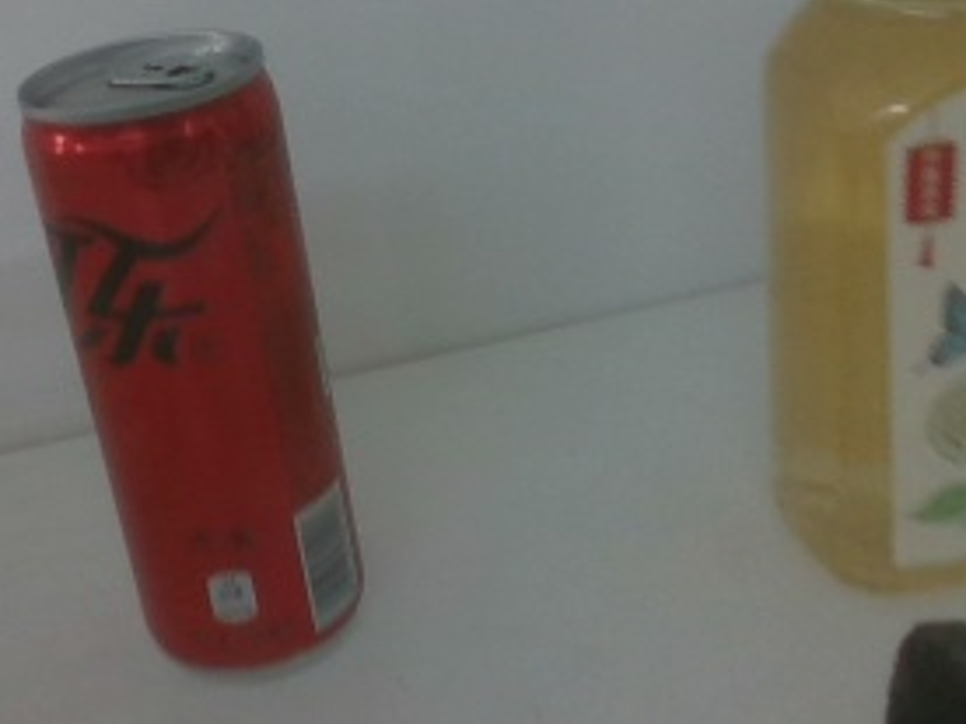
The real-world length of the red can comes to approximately fifteen centimetres.
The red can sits thirty-one centimetres from the camera.
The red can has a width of five centimetres.
